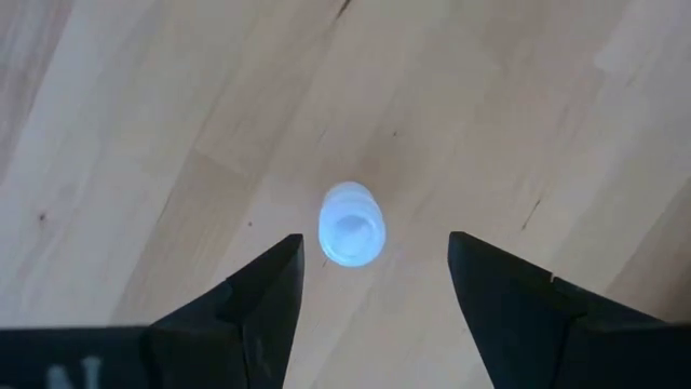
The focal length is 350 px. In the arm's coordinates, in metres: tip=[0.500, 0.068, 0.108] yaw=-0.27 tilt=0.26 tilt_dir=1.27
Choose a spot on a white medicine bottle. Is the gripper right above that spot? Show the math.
White medicine bottle: at (351, 225)
Spot straight below the gripper: (367, 220)
Offset right in the picture ≈ -0.008 m
Offset up in the picture ≈ -0.002 m
Picture right, in the arm's axes = (cos(yaw), sin(yaw)) = (cos(-0.27), sin(-0.27)) = (0.964, -0.267)
Picture up, in the arm's axes = (-sin(yaw), cos(yaw)) = (0.267, 0.964)
Move = offset right · picture right + offset up · picture up = -0.008 · (0.964, -0.267) + (-0.002) · (0.267, 0.964) = (-0.008, 0.000) m
New position = tip + move = (0.500, 0.068) + (-0.008, 0.000) = (0.492, 0.068) m
Distance to move = √((-0.008)² + 0.000²) = 0.008 m
Lined up (within 0.02 m)? 0.008 < 0.02, so yes
